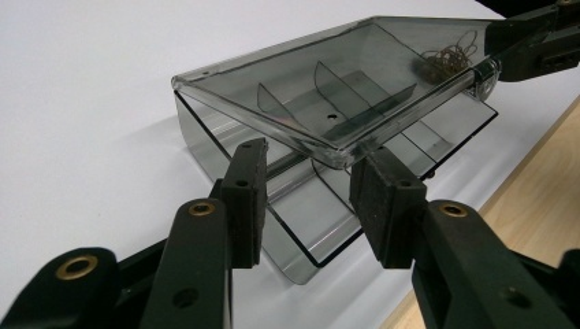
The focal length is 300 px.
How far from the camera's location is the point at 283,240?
0.134 m

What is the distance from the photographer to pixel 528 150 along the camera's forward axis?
26.3 cm

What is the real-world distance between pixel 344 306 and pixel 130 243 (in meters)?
0.118

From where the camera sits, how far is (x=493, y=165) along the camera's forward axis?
243 mm

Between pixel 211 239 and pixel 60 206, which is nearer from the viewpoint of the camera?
pixel 211 239

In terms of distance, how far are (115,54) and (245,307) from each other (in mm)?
219

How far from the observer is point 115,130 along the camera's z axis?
0.642ft

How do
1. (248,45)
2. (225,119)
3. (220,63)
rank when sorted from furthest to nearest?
(248,45) > (225,119) > (220,63)

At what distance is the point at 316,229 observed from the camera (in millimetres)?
178

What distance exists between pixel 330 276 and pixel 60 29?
11.19 inches

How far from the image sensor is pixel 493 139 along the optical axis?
263mm

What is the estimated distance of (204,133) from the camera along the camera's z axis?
0.153m

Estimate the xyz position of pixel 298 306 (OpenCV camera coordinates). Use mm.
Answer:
(5, 73, 153)

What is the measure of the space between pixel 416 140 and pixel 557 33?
10.1 cm

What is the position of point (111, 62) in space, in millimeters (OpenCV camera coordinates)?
(-141, -81, 232)

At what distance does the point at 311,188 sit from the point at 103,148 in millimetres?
135

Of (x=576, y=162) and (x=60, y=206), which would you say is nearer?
(x=60, y=206)

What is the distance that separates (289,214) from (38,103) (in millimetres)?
183

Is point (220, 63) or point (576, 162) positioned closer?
point (220, 63)

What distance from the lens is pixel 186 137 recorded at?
7.35 inches

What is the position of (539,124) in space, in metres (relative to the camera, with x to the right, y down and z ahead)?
(0.246, -0.040, 0.290)

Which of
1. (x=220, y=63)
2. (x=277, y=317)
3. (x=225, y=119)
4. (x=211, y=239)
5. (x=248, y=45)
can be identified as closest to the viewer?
(x=211, y=239)

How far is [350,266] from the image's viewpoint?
0.171 meters
